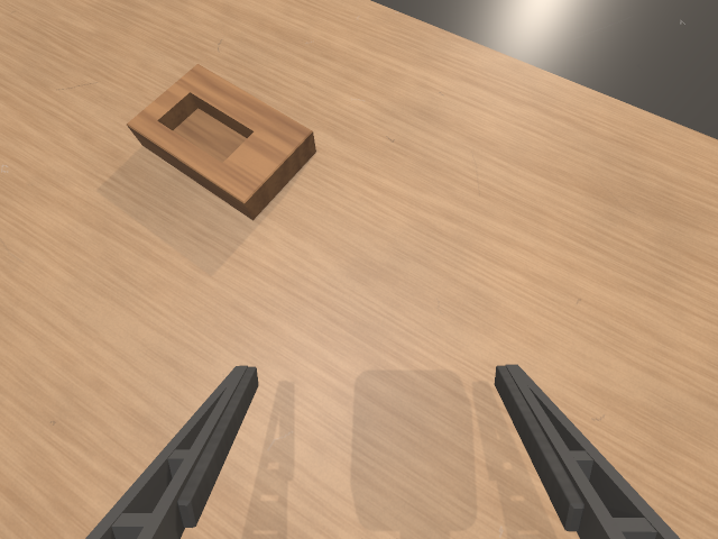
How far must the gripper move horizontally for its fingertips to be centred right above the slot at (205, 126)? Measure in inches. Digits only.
5

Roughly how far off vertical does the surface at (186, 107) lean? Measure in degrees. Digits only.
0

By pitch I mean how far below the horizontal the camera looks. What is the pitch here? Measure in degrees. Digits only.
68

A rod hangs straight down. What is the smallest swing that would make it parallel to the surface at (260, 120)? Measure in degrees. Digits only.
90

